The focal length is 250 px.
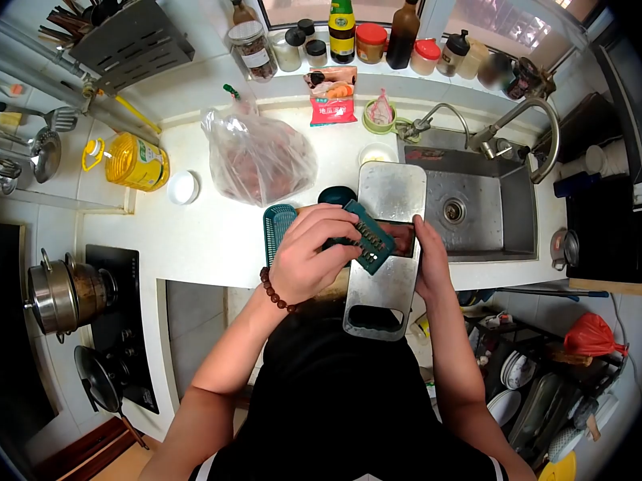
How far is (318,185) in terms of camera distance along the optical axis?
707 mm

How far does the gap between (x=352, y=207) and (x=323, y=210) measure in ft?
0.137

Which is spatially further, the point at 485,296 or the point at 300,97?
the point at 485,296

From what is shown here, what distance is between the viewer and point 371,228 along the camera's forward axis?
298 millimetres

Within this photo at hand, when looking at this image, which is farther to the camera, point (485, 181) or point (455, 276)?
point (485, 181)

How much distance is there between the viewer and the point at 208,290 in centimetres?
99.4

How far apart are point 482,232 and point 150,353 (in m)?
1.469

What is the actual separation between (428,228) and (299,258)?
217 millimetres

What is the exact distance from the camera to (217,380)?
0.986 feet

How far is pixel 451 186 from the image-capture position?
0.886 metres

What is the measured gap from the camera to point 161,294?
2.521 feet

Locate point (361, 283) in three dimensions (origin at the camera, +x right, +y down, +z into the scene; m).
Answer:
(0.064, 0.069, 0.387)

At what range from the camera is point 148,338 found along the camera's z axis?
75.4cm

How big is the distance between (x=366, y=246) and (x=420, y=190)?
0.141 m

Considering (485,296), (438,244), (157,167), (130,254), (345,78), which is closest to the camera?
(438,244)

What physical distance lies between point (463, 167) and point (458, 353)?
0.961 m

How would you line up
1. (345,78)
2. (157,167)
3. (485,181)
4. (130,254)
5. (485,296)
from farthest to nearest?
(485,296)
(485,181)
(130,254)
(157,167)
(345,78)

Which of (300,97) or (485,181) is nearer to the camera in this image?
(300,97)

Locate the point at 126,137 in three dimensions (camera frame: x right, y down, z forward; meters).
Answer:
(-0.622, -0.332, 0.556)

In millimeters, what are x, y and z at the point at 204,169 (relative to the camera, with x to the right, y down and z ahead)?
(-385, -236, 733)

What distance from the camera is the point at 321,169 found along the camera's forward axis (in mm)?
715

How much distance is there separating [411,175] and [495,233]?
805mm

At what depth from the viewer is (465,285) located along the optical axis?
2.317 feet
